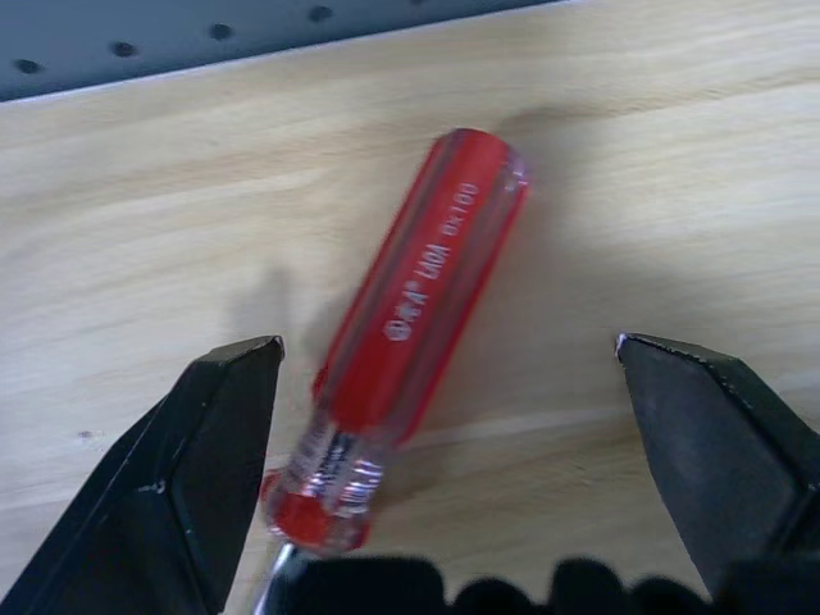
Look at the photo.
The range from the camera to the screwdriver is 10 centimeters.
Measured across, the screwdriver comes to 2 centimeters.
The longest side of the screwdriver is approximately 9 centimeters.
